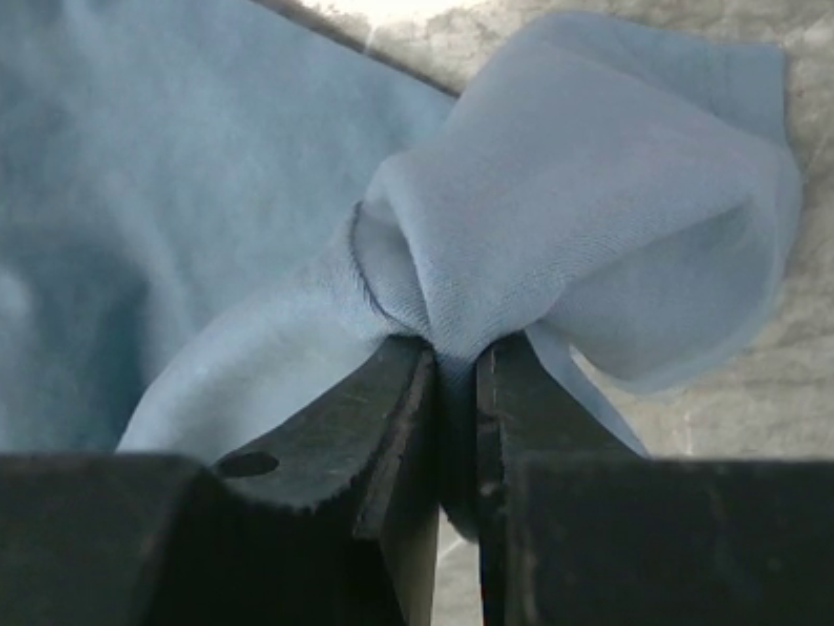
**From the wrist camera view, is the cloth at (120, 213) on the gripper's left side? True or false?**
True

